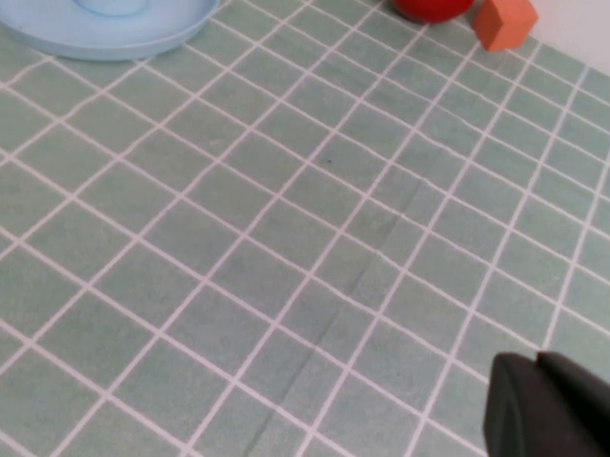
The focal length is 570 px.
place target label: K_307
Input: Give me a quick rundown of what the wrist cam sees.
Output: The view looks down on a green-grey tiled surface with pale pinkish grid lines, mostly empty in the middle. Along the top edge there's a light blue round item on the left, with a shiny red rounded object and an orange block further right. A dark gripper part pokes in at the bottom right.
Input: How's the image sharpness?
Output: A bit soft, but usable
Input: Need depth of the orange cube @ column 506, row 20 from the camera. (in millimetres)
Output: 481 mm
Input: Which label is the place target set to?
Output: K_307
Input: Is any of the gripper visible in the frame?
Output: Yes, a dark part of it shows at the bottom right.
